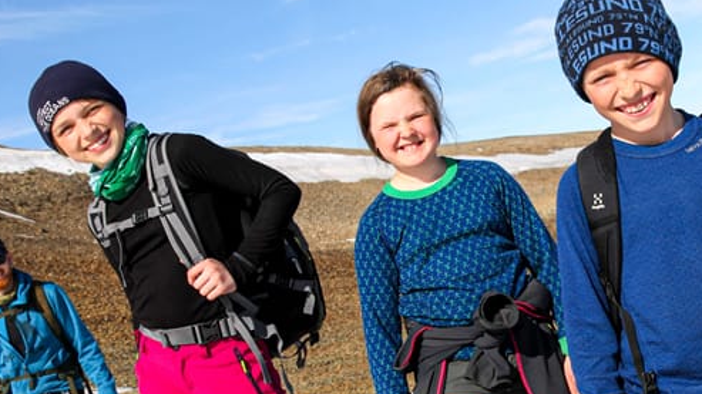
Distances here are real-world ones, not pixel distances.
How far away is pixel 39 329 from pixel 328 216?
4709cm

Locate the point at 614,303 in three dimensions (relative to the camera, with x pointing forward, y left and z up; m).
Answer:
(2.53, -0.80, -0.32)

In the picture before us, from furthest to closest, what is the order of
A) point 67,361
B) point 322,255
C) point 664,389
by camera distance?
point 322,255
point 67,361
point 664,389

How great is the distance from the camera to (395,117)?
3.29 meters

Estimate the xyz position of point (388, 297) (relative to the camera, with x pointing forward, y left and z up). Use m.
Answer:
(3.30, -0.14, -0.38)

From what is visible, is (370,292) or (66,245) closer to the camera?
(370,292)

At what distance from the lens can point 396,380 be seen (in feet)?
10.4

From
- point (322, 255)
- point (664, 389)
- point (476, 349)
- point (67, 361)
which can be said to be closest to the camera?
point (664, 389)

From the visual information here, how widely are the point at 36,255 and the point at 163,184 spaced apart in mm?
32754

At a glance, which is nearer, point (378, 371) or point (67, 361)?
point (378, 371)

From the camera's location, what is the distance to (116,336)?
2537 centimetres

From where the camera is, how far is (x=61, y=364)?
6.07m

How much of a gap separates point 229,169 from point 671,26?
1662 mm

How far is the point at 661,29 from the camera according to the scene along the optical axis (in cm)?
259

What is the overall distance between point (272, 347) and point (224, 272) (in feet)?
1.37

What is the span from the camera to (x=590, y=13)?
2.63 meters

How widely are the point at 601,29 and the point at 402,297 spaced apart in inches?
50.4

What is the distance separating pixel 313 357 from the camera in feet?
72.1

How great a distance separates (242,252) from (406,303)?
0.62 metres

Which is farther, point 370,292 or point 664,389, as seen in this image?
point 370,292

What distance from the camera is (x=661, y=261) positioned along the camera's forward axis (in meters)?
2.44

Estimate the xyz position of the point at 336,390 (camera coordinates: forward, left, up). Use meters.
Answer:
(17.33, 0.26, -3.86)

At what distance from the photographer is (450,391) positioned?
3.07 m
